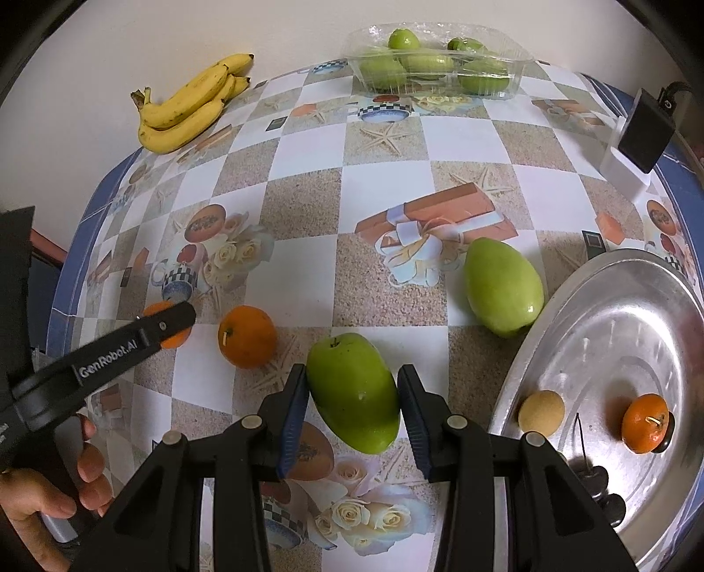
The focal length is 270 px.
Along the camera's left-right direction, which way would the pale round fruit at (541, 414) have to move to get farther from the green mango-shaped fruit at (354, 392): right or left?
Answer:
Right.
In the camera image, which way does the gripper travel when it goes straight from the pale round fruit at (541, 414) over to the green mango-shaped fruit at (354, 392): left or right?
Answer:
Left.
